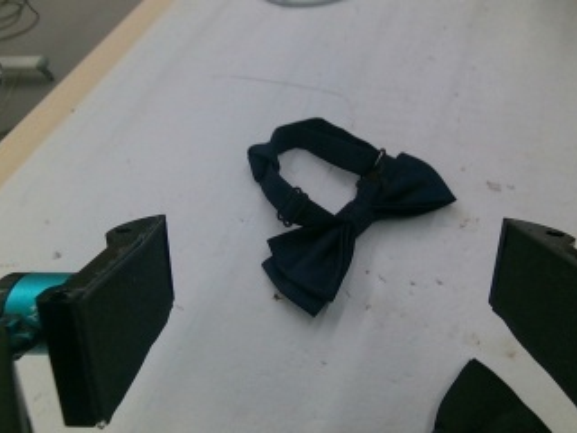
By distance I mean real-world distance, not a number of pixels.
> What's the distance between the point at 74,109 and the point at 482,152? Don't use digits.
Three hundred thirty-four millimetres.
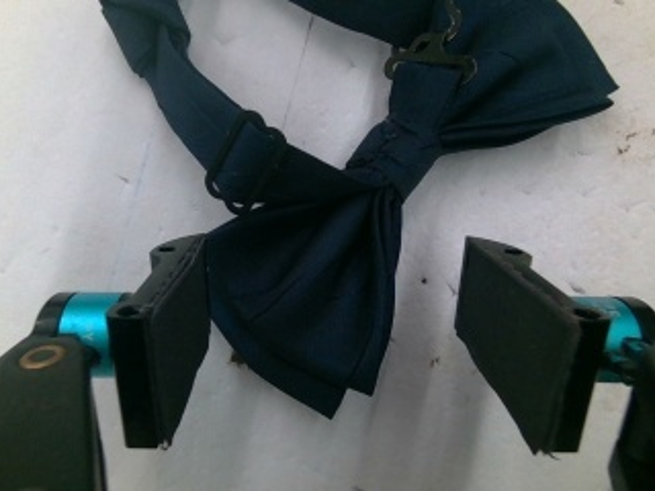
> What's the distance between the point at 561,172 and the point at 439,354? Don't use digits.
Fifty-eight millimetres.
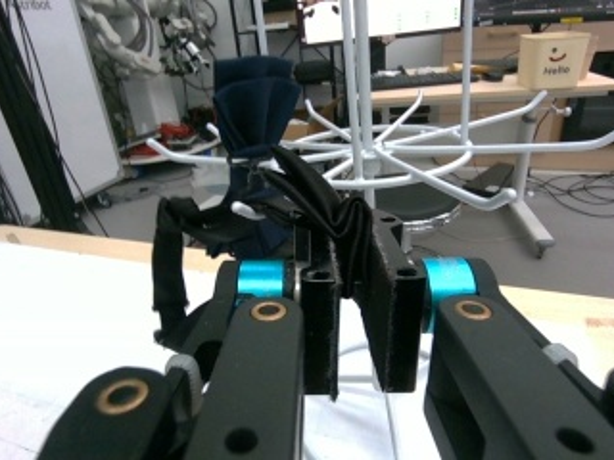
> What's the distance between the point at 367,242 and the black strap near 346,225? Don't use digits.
Ten millimetres.
